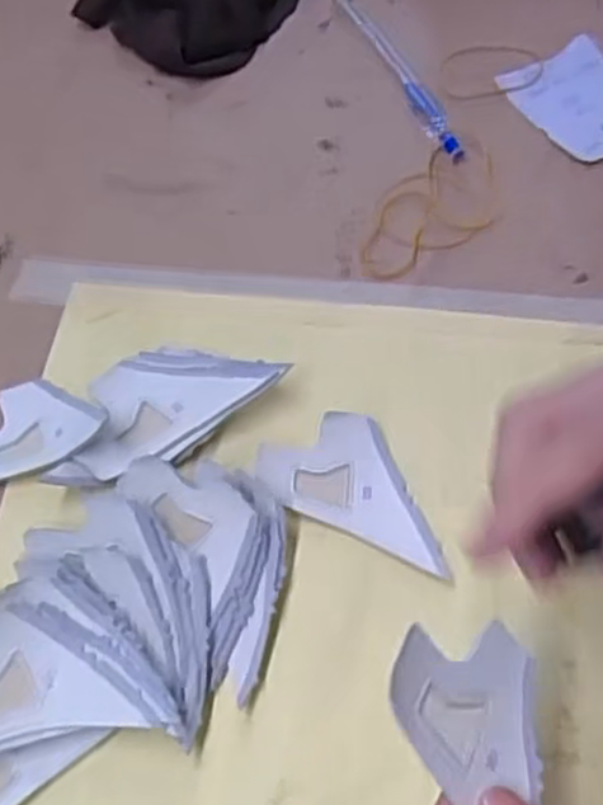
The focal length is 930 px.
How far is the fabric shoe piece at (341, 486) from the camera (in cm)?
37.3
